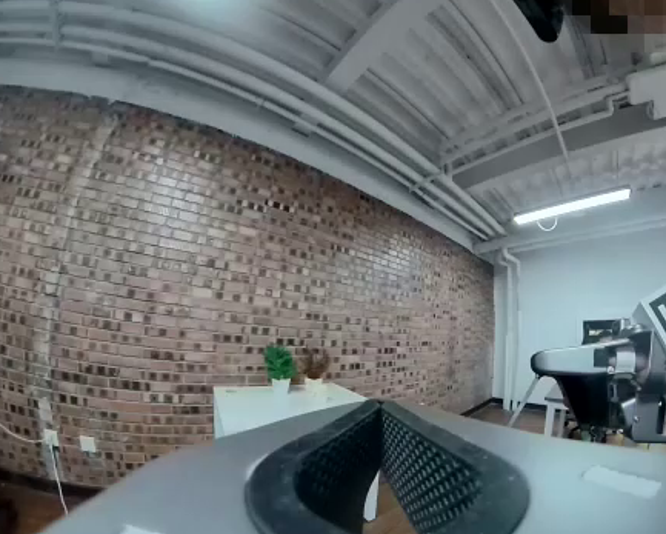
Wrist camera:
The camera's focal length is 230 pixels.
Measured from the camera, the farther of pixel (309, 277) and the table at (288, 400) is pixel (309, 277).
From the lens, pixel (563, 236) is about 1.96 m away.
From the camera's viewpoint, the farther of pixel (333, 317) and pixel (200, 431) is pixel (333, 317).
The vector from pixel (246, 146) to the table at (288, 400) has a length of 1.64 m.
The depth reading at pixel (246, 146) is 1.56 m.
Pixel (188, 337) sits 1.19 m from the camera.
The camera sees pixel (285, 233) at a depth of 1.61 m.
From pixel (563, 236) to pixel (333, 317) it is 2.84 m.
